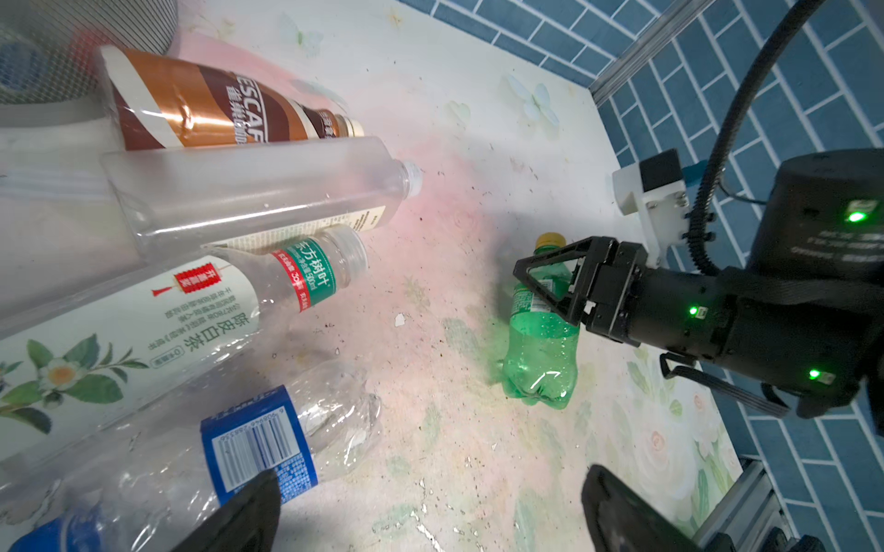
(1) If the gripper had to move its fingertip point to the green bottle, what x, y, z displacement in cm along the camera axes (x right, y down, z forward) would that be?
Solution: (9.7, -0.7, 17.3)
(2) Provide the 3D position vector of the green label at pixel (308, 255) in the camera's frame, axes x right, y down, z forward, in cm.
Solution: (-7.7, -2.7, 19.7)
